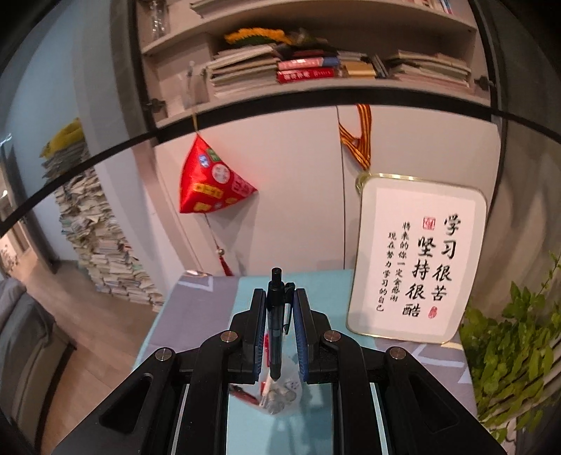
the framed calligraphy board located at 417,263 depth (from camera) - 24.8 cm
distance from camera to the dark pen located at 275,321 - 11.7 cm
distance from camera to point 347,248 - 63.6 cm
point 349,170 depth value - 49.5 cm
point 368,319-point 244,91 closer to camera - Point 368,319
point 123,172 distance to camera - 50.0 cm
